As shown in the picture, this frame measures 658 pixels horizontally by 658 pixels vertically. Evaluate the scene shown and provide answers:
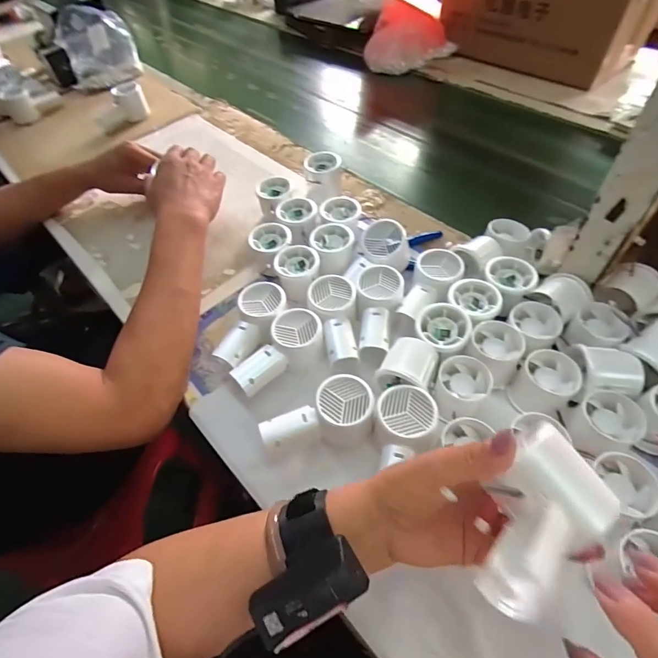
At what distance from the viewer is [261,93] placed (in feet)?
3.025

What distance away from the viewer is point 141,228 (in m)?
0.639

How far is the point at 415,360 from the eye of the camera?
41.6cm

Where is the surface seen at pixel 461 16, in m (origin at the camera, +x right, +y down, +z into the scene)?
(0.299, -0.709, 0.910)

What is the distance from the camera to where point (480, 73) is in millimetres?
900

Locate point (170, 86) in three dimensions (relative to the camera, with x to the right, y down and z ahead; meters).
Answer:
(-0.371, -0.567, 0.927)

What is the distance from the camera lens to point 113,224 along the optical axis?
2.121 ft

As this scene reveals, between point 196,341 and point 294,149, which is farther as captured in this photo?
point 294,149

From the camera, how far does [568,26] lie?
79.1cm

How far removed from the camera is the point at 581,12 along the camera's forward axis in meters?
0.768

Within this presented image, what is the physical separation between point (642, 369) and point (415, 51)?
85.4cm

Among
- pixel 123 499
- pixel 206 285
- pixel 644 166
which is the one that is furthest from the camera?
pixel 123 499

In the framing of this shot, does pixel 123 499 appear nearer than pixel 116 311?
No

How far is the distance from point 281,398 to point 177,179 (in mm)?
312

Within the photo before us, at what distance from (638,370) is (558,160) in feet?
2.036

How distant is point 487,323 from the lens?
43.5 centimetres

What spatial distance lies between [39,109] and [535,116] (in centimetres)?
106.6

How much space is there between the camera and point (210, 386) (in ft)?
1.521

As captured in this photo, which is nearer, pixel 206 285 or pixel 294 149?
pixel 206 285

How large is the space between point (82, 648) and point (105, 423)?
0.192 m

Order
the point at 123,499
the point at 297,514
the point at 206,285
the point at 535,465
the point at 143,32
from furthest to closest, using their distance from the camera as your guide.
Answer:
the point at 143,32, the point at 123,499, the point at 206,285, the point at 297,514, the point at 535,465

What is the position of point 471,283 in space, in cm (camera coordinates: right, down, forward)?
(16.5, -5.3, 47.3)

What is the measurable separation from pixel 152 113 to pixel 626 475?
3.298 ft
